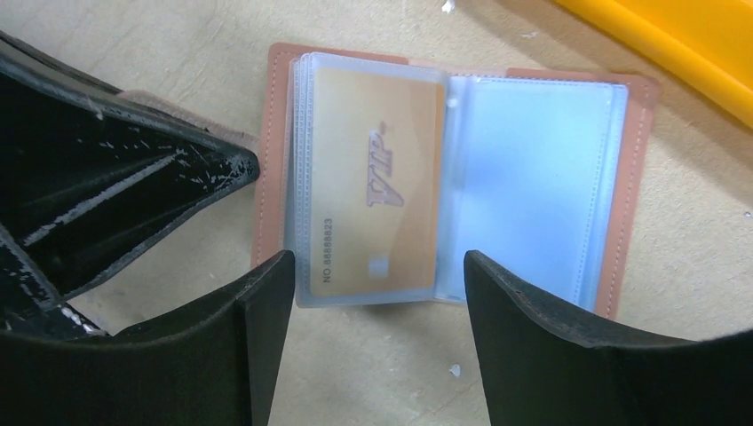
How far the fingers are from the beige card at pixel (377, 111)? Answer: roughly 5.6 cm
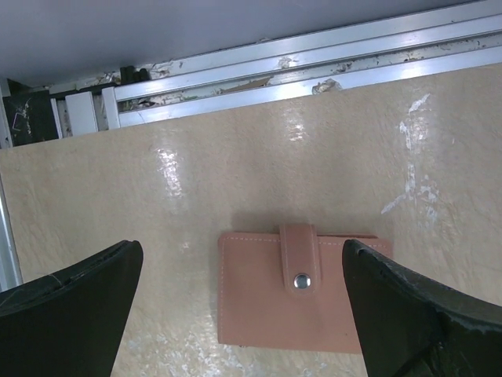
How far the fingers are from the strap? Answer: roughly 6.1 cm
